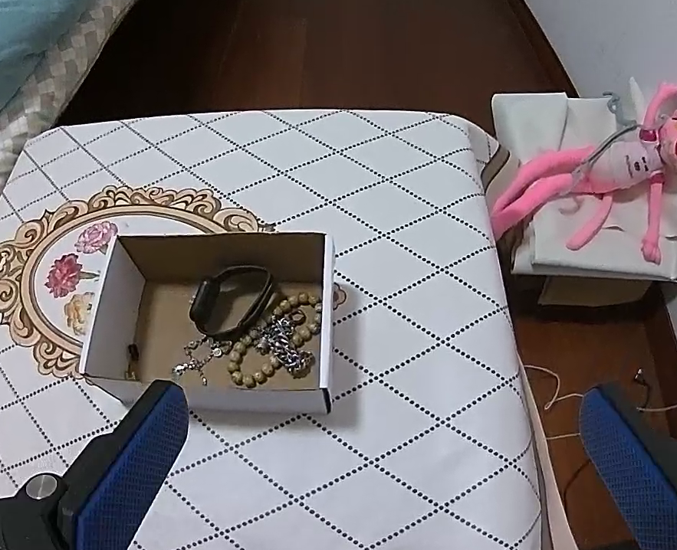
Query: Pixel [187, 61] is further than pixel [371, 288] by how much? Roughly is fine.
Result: 35 inches
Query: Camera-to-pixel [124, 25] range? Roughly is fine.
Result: 56 inches
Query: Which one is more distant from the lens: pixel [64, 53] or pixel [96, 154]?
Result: Pixel [64, 53]
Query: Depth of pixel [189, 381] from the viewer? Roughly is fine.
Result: 14 inches
